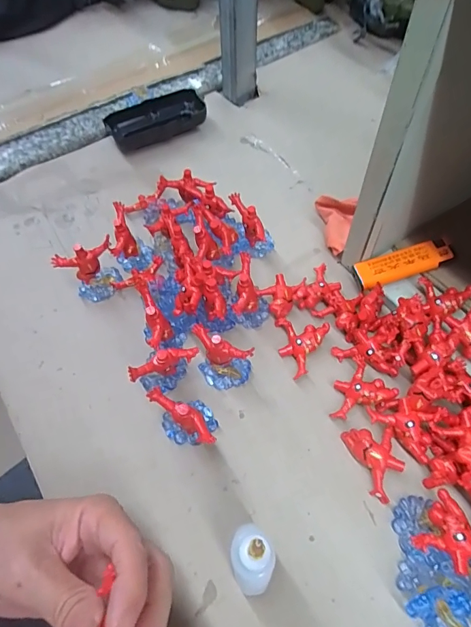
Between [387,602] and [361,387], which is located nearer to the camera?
[387,602]

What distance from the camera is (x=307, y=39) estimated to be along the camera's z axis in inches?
22.27

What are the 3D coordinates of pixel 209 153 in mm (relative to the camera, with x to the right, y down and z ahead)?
(-28, -174, 451)

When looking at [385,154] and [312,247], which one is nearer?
[385,154]

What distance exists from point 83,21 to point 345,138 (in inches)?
15.64

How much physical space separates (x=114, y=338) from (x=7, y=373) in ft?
0.283

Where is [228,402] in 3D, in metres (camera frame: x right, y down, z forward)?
(-0.005, 0.067, 0.313)

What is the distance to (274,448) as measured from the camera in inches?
11.53

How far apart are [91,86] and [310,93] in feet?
0.887

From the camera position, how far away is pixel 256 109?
0.499 metres

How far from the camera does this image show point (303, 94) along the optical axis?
1.728 feet

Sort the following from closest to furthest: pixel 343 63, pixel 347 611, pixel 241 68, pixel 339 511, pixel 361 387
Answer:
pixel 347 611 → pixel 339 511 → pixel 361 387 → pixel 241 68 → pixel 343 63

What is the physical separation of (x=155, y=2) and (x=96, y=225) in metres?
0.411

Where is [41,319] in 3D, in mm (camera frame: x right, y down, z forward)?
(-165, 5, 353)

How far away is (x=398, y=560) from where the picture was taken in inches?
9.99

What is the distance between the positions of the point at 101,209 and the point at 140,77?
210 millimetres

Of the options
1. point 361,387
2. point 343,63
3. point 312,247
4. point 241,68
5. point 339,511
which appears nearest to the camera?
point 339,511

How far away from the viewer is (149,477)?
28.7 centimetres

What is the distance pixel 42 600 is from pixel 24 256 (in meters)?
0.296

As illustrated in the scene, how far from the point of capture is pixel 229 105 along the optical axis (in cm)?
50.2

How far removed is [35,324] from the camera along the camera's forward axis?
1.149 feet

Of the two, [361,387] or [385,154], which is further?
[361,387]

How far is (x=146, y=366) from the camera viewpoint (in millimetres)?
283
